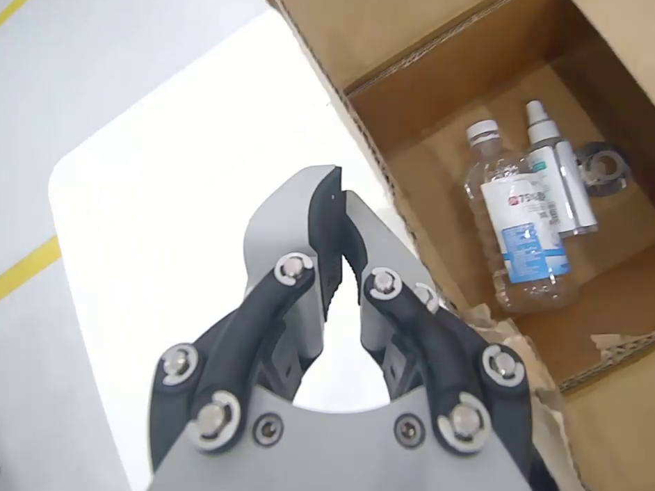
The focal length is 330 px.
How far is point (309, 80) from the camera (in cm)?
43.4
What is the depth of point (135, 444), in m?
0.417
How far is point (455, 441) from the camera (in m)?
0.055
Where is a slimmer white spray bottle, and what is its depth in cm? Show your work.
Position in the image: (553, 161)
Opposite edges: (531, 100), (577, 233)
Size in pixels = √((577 − 531)² + (233 − 100)²) = 141 px
Actual size ≈ 13.9 cm
Depth = focal length × actual size ÷ size in pixels = 330 × 13.9 ÷ 141 = 32.5 cm
